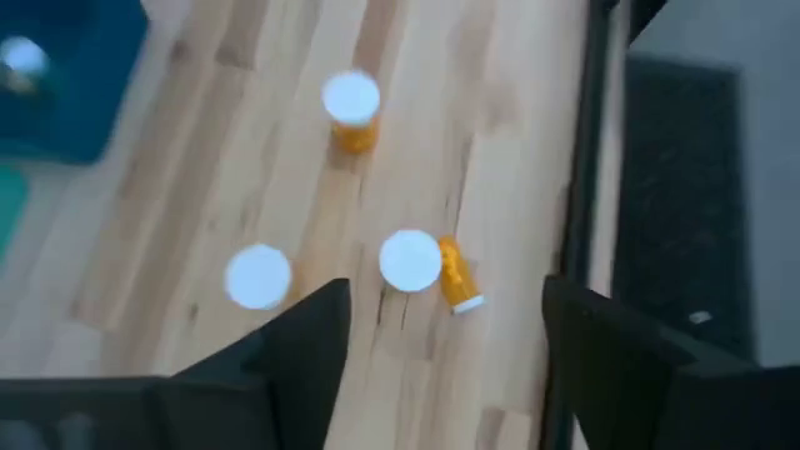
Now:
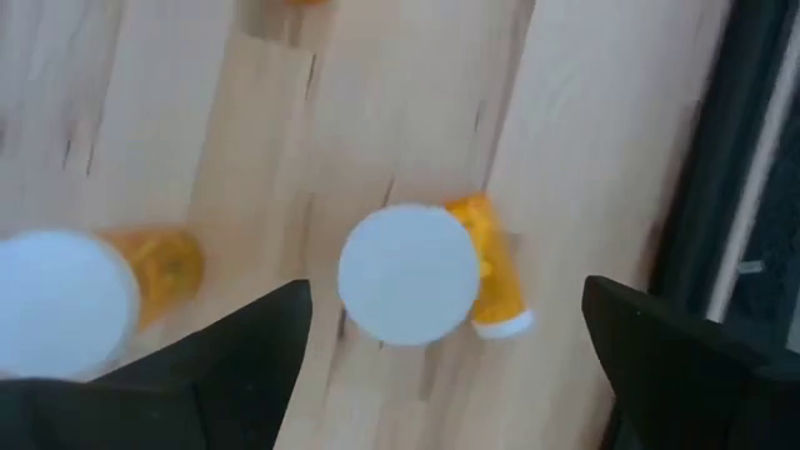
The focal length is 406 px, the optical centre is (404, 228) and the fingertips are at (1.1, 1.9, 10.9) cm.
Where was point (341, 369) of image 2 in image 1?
[379, 342]
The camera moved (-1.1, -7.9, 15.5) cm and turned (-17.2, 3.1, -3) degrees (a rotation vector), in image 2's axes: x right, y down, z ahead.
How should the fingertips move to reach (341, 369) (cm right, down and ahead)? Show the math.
Match in image 1: (379, 342)
Lens distortion: small
Corrected for the turn = (379, 342) rotated by (17.2, -3.1, 3) degrees = (355, 216)
Shift in y = 216 - 369 = -153 px
Pixels from centre = 216 - 228 = -12 px
Depth = (focal length · move down - pixels from centre · move ahead) / shift = (406 · (-7.9) - (-12) · 15.5) / (-153) = (-3207.4 - (-186)) / (-153) = -3021.4 / (-153) = 19.7 cm
Right of the camera = (x - centre x) · depth / focal length = (341 - 404) · 19.7 / 406 = -3.1 cm
Down from the camera = (y - centre y) · depth / focal length = (369 - 228) · 19.7 / 406 = 6.8 cm
From the fingertips = (right, down, depth) - fingertips = (-3.1, 6.8, 19.7) - (1.1, 1.9, 10.9) = (-4.2, 4.9, 8.8) cm
Between the fingers? no
